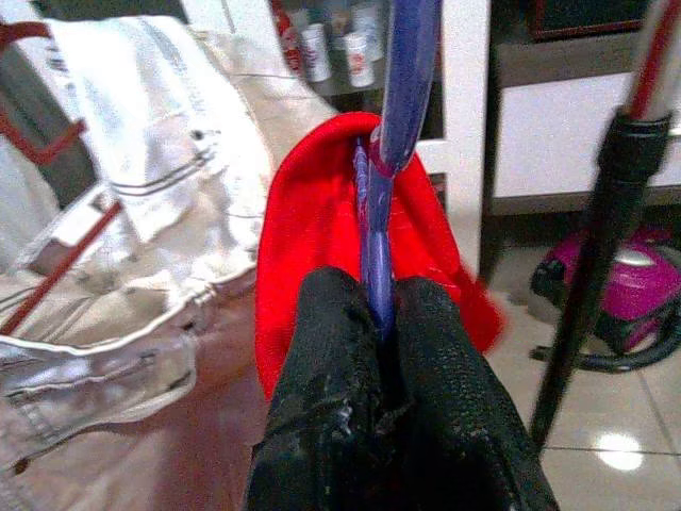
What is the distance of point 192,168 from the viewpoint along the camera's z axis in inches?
12.57

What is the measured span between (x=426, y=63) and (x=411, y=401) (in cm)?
4.9

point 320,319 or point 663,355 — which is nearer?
point 320,319

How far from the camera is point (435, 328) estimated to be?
0.072m

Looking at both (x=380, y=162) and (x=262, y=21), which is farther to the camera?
(x=262, y=21)

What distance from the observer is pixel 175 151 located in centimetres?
31.3

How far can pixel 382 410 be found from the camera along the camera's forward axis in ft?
0.210

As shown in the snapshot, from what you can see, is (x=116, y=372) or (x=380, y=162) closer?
(x=380, y=162)

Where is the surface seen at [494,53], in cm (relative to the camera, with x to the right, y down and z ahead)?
(24.9, -32.2, 69.9)

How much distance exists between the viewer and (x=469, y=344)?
0.229 ft

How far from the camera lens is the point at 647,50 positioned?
0.705 ft

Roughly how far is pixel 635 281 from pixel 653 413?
246mm

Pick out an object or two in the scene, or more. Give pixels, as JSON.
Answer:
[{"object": "pink vacuum cleaner", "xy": [617, 299]}, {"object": "rack post", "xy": [596, 257]}]

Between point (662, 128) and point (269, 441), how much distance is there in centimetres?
26.3

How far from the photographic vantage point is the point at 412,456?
0.061m

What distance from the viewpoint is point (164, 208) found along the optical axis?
0.318 metres

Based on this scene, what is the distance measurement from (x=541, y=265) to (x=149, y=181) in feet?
3.103

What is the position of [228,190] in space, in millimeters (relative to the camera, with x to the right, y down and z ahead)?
(-85, -46, 322)
